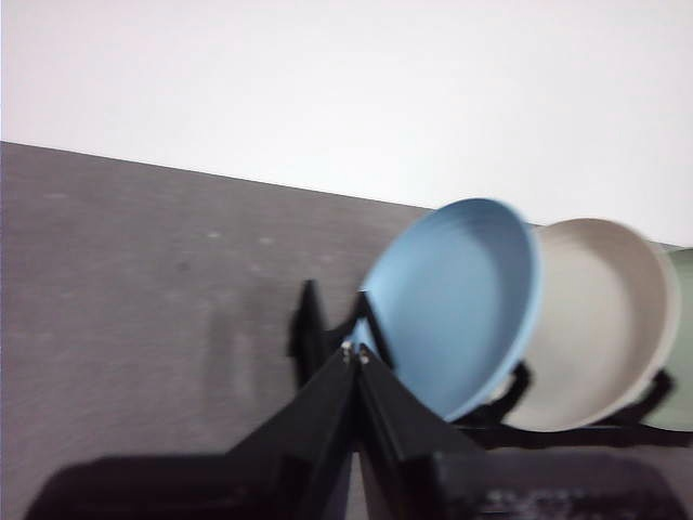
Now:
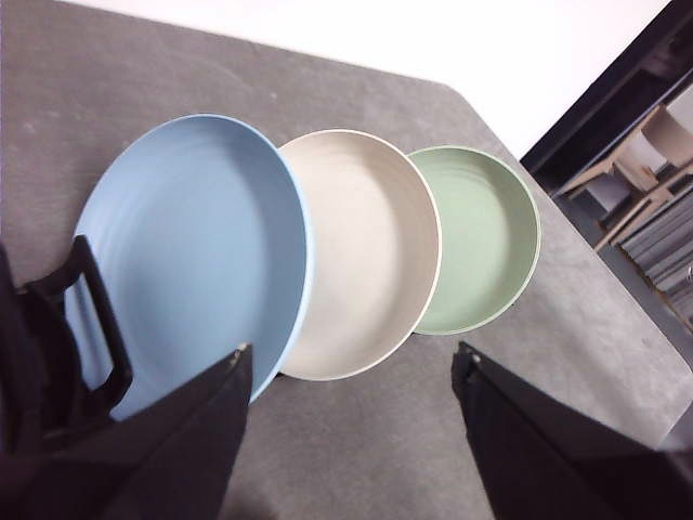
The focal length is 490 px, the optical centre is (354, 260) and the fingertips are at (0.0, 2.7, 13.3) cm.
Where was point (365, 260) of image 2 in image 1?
[596, 326]
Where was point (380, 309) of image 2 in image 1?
[611, 369]
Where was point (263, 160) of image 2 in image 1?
[505, 228]
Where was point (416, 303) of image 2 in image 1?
[645, 359]
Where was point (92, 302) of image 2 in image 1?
[371, 333]
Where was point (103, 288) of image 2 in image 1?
[380, 322]
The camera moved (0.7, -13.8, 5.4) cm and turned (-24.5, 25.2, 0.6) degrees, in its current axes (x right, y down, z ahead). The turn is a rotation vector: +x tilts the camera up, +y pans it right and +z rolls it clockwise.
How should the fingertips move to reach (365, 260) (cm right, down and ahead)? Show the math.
In image 1: (596, 326)
Lens distortion: small
With the camera's turn undone = (596, 326) rotated by (24.5, -25.2, -0.6) degrees = (364, 111)
Disparity in y = 111 - 260 = -149 px
Pixels from centre = 111 - 260 = -149 px
Depth = (focal length × move down - pixels from centre × move ahead) / disparity = (490 × (-13.8) - (-149) × 5.4) / (-149) = (-6762 - (-804.6)) / (-149) = -5957.4 / (-149) = 40.0 cm
Right of the camera = (x - centre x) × depth / focal length = (365 - 354) × 40.0 / 490 = 0.9 cm
Down from the camera = (y - centre y) × depth / focal length = (260 - 260) × 40.0 / 490 = 0.0 cm
From the fingertips = (right, down, depth) - fingertips = (0.9, 0.0, 40.0) - (0.0, 2.7, 13.3) = (0.9, -2.7, 26.7) cm
If I closed now, would that point be between the fingertips? no
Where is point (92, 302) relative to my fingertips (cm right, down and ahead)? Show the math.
In image 1: (371, 333)
Lens distortion: small
With the camera's turn undone = (371, 333) rotated by (24.5, -25.2, -0.6) degrees = (137, 113)
Disparity in y = 113 - 302 = -189 px
Pixels from centre = 113 - 260 = -147 px
Depth = (focal length × move down - pixels from centre × move ahead) / disparity = (490 × (-13.8) - (-147) × 5.4) / (-189) = (-6762 - (-793.8)) / (-189) = -5968.2 / (-189) = 31.6 cm
Right of the camera ≈ -16.7 cm
Down from the camera ≈ 2.7 cm
From the fingertips = (right, down, depth) - fingertips = (-16.7, 2.7, 31.6) - (0.0, 2.7, 13.3) = (-16.7, 0.0, 18.3) cm
If I closed now, would that point be between the fingertips? no
